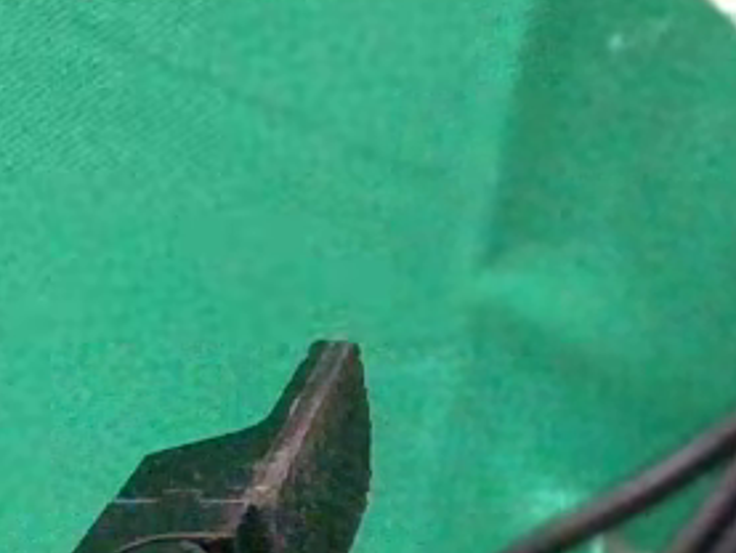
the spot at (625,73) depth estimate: 18.1 centimetres.
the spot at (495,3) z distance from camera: 19.0 centimetres.
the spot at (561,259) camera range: 19.8 centimetres.
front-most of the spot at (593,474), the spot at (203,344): The spot at (593,474).
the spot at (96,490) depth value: 28.4 centimetres.
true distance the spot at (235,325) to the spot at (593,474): 7.9 centimetres.
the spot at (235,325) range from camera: 24.4 centimetres.
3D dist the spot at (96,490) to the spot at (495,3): 15.4 centimetres.
